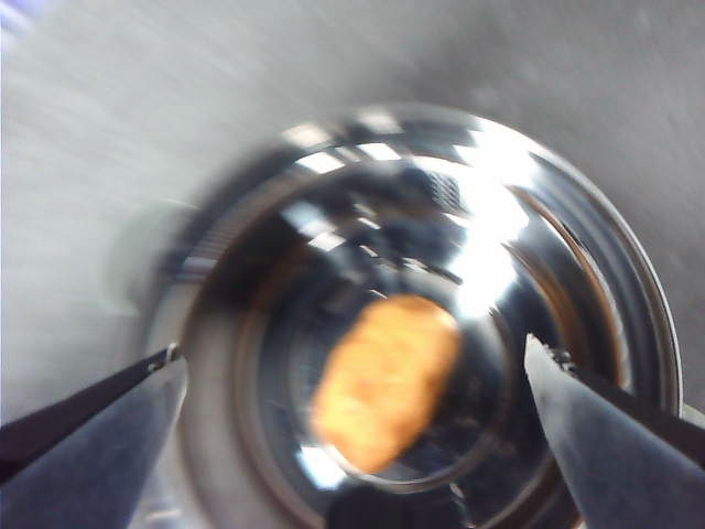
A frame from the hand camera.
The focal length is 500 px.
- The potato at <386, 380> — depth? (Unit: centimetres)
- 23.7 cm
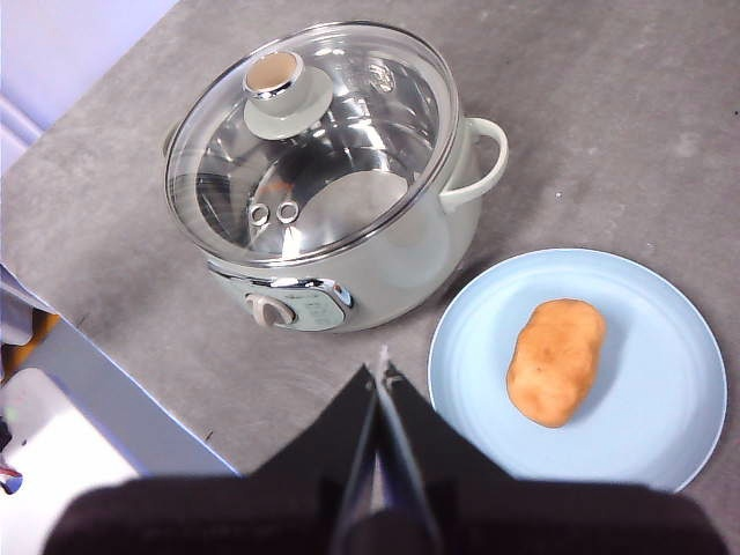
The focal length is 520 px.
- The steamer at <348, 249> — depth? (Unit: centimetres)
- 34.8 cm
